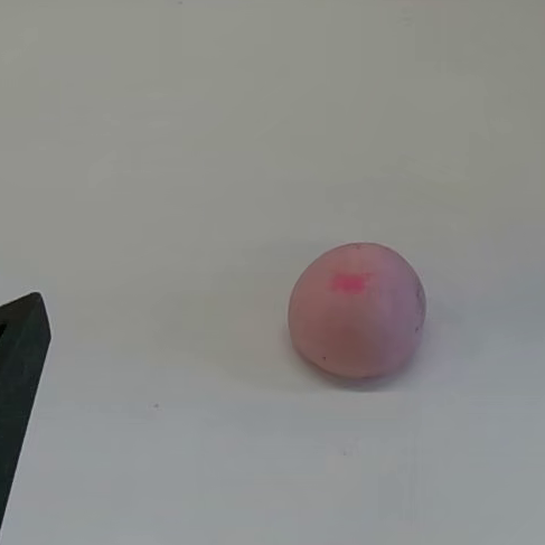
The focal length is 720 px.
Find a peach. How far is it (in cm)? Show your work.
Position in the image: (357, 311)
Edge pixels: (356, 243), (356, 384)
Size in pixels = 384 − 243 = 141 px
Real size ≈ 5.8 cm
Distance from the camera = focal length × real size ÷ size in pixels = 720 × 5.8 ÷ 141 = 29.6 cm
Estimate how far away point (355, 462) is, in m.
0.28
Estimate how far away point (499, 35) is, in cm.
52.5
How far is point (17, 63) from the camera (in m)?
0.50
